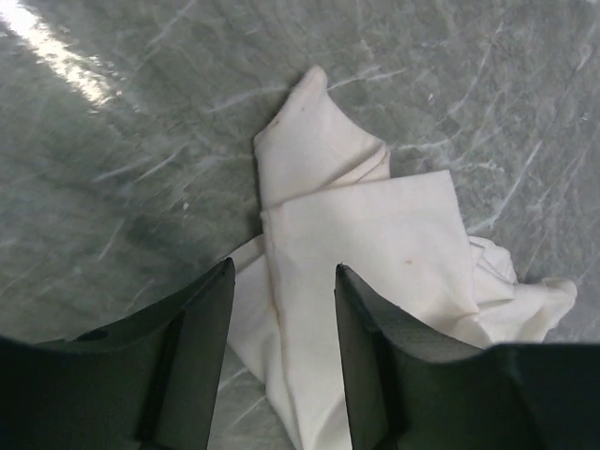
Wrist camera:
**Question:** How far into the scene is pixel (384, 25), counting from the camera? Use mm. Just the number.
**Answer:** 210

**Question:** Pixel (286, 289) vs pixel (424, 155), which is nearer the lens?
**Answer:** pixel (286, 289)

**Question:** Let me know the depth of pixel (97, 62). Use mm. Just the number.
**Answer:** 139

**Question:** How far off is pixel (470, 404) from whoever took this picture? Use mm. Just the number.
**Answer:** 40

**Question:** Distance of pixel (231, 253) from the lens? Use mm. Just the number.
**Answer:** 188

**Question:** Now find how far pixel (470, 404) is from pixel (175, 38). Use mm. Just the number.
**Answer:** 165

